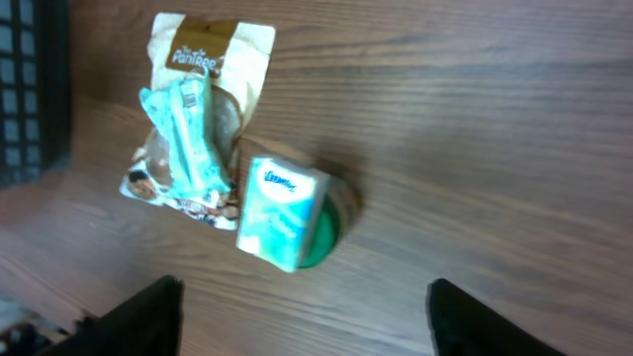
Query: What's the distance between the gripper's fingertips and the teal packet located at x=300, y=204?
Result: approx. 12.6 centimetres
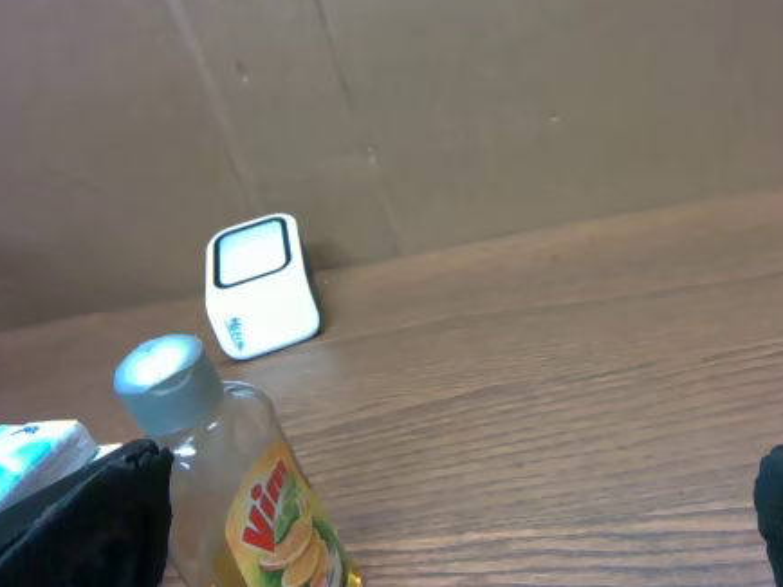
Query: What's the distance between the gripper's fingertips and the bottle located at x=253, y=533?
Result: approx. 16.7 centimetres
